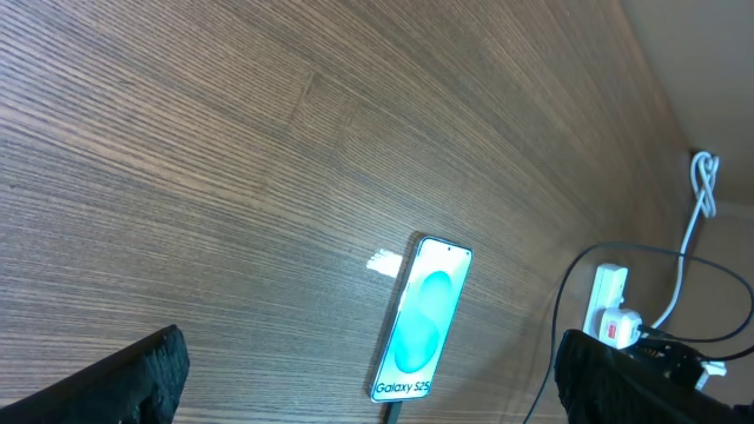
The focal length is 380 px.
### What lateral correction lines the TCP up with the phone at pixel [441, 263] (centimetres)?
It's 5.5 centimetres to the right.

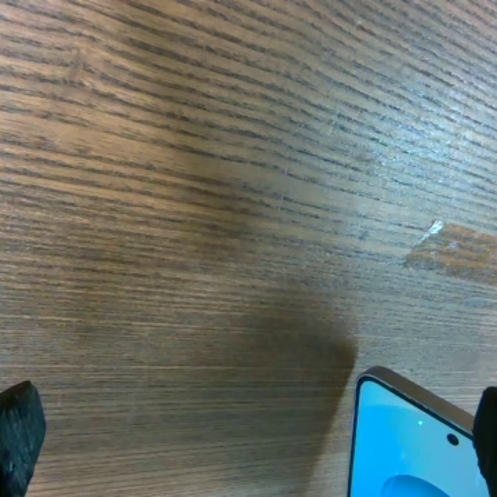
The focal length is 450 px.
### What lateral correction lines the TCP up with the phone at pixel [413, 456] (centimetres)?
It's 4.6 centimetres to the right.

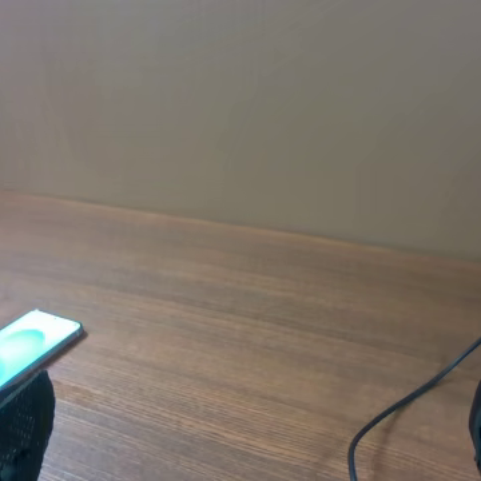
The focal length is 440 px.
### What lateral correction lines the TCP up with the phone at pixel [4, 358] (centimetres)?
It's 22.2 centimetres to the left.

